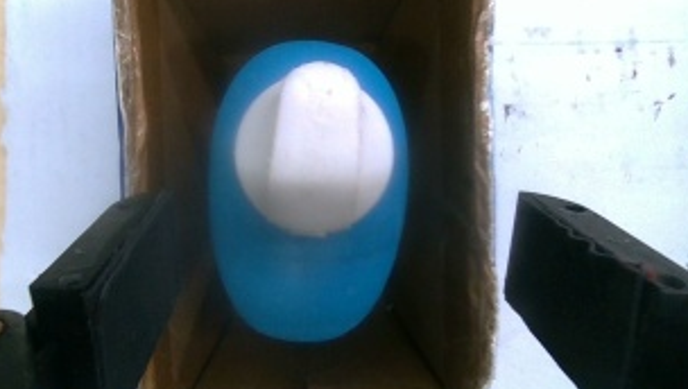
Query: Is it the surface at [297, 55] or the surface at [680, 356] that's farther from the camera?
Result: surface at [297, 55]
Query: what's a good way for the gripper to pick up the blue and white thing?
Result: grip the raised white part
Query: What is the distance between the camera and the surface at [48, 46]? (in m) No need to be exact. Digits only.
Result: 0.29
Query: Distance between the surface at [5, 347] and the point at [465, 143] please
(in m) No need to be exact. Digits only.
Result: 0.12
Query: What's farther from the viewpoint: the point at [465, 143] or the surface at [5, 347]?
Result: point at [465, 143]
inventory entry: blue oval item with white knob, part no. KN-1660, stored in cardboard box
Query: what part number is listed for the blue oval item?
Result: the part number listed is KN-1660.
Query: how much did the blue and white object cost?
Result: can't tell from the photo
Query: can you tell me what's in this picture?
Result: a smooth blue oval object with a round white knob on top sits inside an open cardboard box, with dark gripper fingers on either side.
